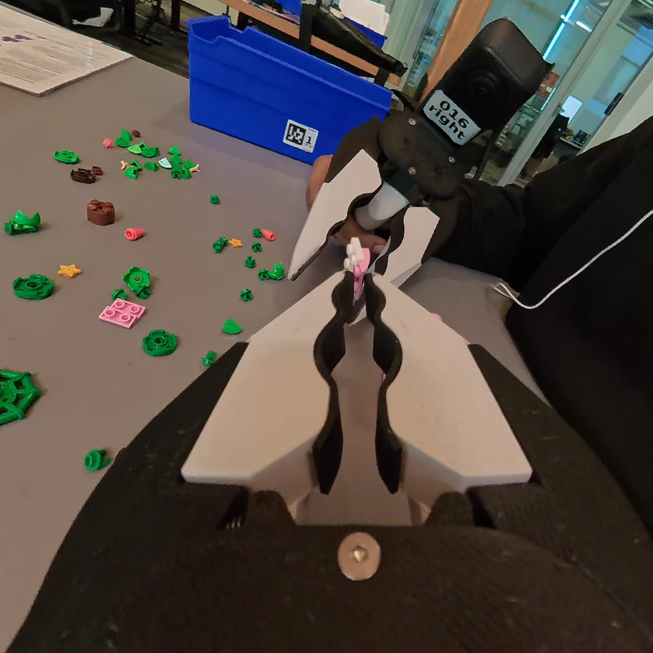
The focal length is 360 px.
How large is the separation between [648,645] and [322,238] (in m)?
0.196

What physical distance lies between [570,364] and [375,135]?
0.771ft

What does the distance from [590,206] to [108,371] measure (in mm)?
400

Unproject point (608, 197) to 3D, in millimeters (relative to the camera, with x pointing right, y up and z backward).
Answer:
(253, 116, -292)

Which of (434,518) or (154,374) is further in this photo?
(154,374)

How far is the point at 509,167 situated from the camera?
3.530m

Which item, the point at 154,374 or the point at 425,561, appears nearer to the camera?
the point at 425,561

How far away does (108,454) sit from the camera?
16.4cm

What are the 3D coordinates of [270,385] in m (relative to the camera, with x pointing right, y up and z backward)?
(-0.012, -0.013, -0.085)

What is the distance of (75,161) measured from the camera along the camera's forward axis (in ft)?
1.020

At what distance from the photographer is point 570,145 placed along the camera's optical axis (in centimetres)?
444.5

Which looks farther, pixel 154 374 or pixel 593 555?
pixel 154 374

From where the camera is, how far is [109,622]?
4.9cm

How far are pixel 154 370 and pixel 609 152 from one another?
1.408 ft

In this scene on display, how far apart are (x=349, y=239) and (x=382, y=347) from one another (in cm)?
20.8

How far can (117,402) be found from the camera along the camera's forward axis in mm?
181

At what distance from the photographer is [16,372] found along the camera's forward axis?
0.174 meters

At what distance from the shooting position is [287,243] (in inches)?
12.97

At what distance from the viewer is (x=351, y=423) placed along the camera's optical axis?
211 mm

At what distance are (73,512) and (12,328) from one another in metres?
0.100

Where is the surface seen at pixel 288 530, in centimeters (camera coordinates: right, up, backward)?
(-0.5, -3.0, -5.6)
